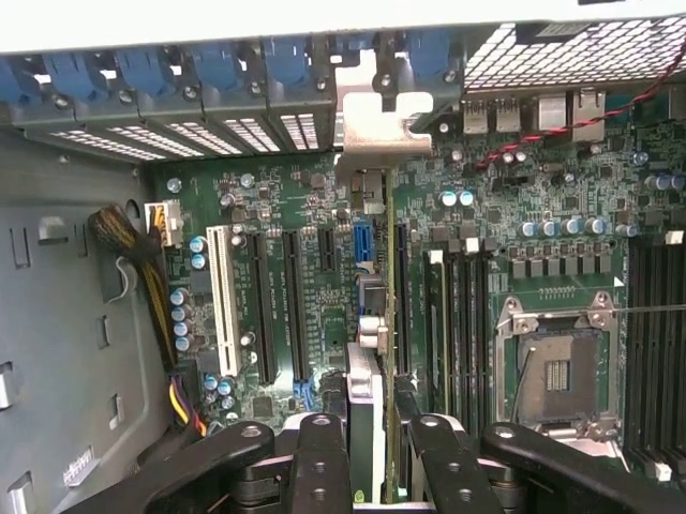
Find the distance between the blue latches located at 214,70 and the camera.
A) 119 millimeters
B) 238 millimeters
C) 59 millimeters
A
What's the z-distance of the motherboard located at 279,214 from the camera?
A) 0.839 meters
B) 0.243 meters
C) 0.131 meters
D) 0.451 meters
B
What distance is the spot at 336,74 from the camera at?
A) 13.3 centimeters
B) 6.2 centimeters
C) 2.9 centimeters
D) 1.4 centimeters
A
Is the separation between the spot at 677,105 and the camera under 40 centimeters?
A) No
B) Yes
B
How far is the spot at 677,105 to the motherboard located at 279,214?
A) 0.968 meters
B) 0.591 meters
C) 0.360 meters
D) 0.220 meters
D
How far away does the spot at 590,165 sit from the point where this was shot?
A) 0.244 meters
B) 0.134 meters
A
